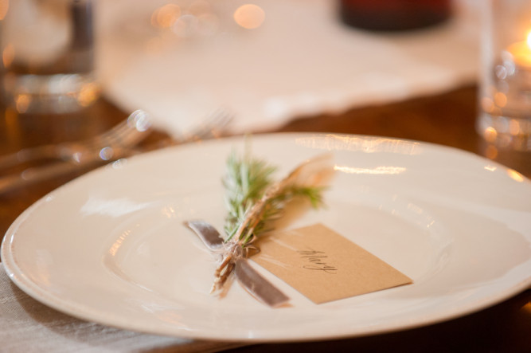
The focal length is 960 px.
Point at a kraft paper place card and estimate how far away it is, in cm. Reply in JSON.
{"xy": [325, 264], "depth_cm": 46.9}
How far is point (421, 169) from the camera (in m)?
0.55
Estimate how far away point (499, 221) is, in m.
0.49
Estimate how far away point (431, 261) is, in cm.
47.0
